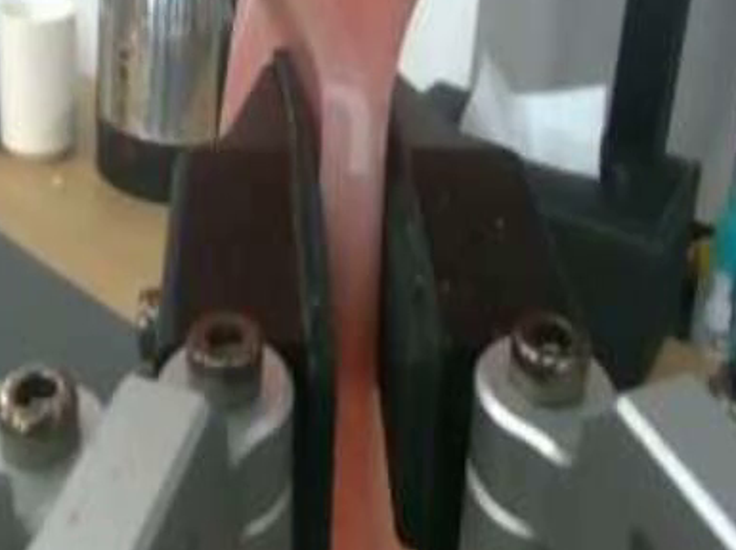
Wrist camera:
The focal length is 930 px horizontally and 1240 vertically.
<question>Does the spot at pixel column 119, row 46 lie farther from the camera than the spot at pixel column 207, row 520?</question>
<answer>yes</answer>
<question>Find the depth of the spot at pixel column 582, row 224. (Unit: millimetres) Number only.</question>
<answer>594</answer>
<question>How far off is the spot at pixel column 241, row 400 from the spot at pixel column 643, row 23 in millimetres? Number only.</question>
<answer>738</answer>
<question>How far off is the spot at pixel column 102, row 193 from whoever took this picture in millimetres? Number only.</question>
<answer>757</answer>
<question>Distance of the spot at pixel column 104, row 54 relative to the spot at pixel column 102, row 193 in millimetres? Number only.</question>
<answer>89</answer>
<question>So which is further, the spot at pixel column 241, row 400 or the spot at pixel column 643, row 23?</question>
<answer>spot at pixel column 643, row 23</answer>
<question>Measure the spot at pixel column 582, row 224 to the spot at pixel column 207, row 520, straight line. (Unit: millimetres) Number only.</question>
<answer>535</answer>
